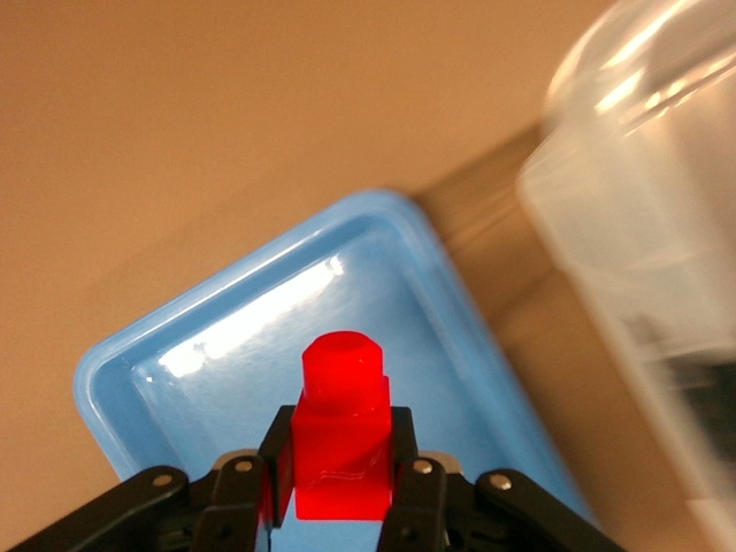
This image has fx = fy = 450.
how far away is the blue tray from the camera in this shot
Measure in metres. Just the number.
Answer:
0.323
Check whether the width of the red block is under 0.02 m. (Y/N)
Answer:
N
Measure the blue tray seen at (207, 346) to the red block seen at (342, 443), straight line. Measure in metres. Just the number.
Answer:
0.219
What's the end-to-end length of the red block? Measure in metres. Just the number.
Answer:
0.059
